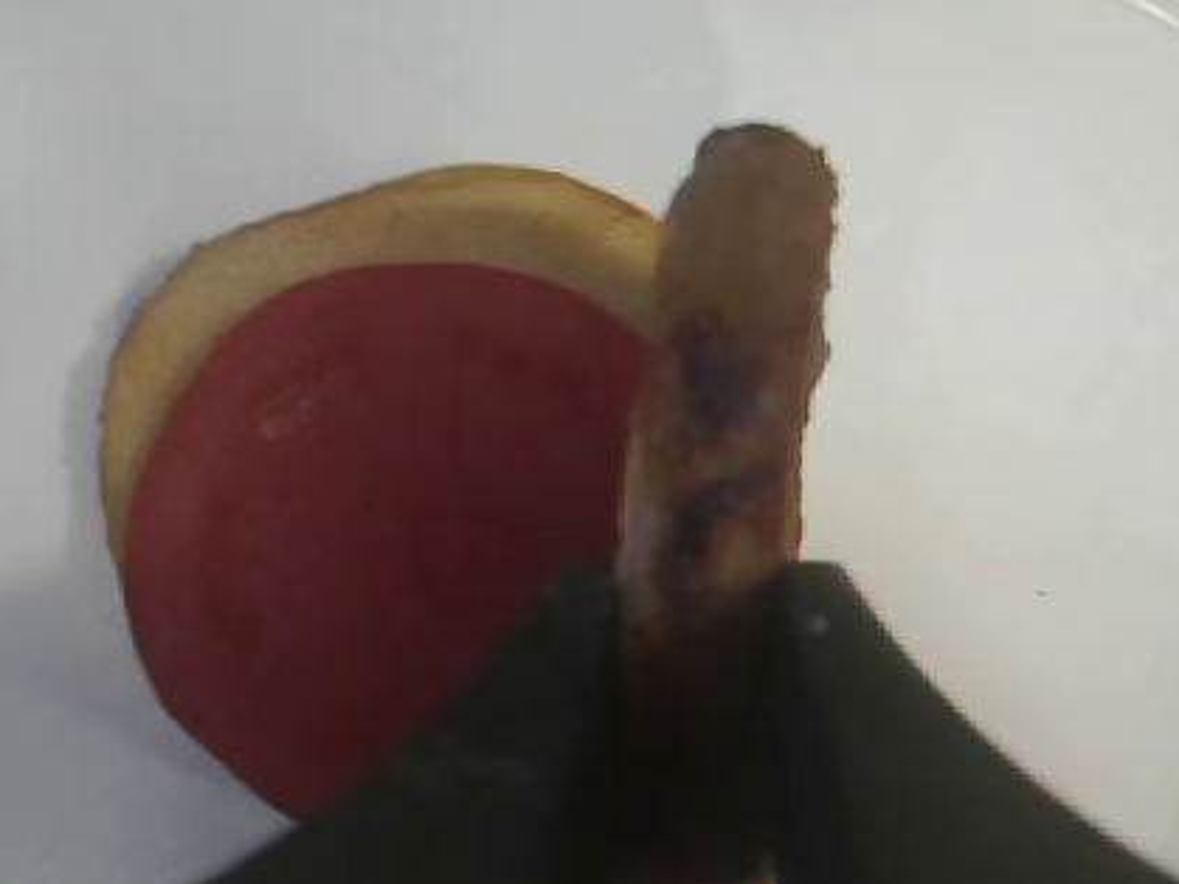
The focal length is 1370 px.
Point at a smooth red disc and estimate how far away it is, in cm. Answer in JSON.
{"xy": [361, 527], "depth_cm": 18.6}
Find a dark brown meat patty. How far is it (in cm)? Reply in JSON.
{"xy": [738, 356], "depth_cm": 10.4}
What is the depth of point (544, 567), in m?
0.191
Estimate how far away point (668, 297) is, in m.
0.108
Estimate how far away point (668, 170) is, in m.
0.220
